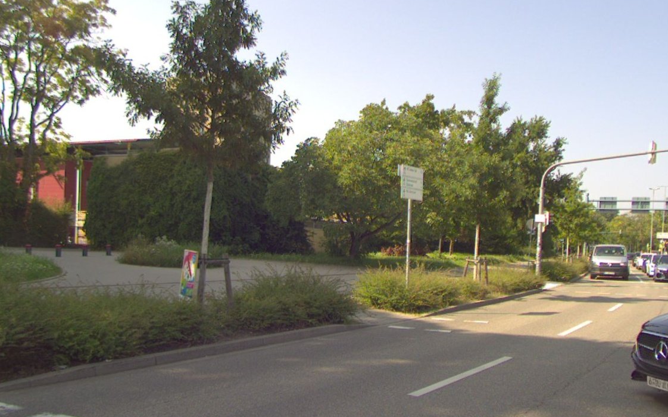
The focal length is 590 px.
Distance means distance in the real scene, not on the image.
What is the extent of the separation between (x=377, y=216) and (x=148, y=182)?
44.4 feet

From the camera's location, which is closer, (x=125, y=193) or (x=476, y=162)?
(x=476, y=162)

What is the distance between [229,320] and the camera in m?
9.17

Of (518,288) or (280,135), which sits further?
(518,288)

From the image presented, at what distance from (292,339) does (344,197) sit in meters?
18.3

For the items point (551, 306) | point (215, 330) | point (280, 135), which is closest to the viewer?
point (215, 330)

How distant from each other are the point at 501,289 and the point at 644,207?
5725 cm

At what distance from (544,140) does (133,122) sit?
79261 mm

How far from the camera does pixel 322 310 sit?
10.7 m

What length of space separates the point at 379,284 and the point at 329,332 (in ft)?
14.5

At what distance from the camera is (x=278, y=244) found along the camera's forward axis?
38219 millimetres

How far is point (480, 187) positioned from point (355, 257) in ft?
44.6

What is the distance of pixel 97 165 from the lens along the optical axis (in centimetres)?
3495

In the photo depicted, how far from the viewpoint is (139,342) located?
739 cm

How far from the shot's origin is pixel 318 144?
96.9ft

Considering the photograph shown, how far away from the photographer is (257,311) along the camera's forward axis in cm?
924

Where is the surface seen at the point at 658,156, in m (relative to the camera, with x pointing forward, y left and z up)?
(25.56, -13.24, 2.01)

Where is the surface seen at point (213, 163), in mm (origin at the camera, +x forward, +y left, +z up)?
(9227, 1896, 673)

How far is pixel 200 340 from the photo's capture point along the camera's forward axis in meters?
8.04

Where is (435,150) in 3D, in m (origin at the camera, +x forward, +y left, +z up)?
(27.94, -4.64, 2.55)

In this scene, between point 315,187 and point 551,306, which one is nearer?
point 551,306

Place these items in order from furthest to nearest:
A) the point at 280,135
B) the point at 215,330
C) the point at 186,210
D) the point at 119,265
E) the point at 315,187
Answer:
the point at 186,210, the point at 315,187, the point at 119,265, the point at 280,135, the point at 215,330

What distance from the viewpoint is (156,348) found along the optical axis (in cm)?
757
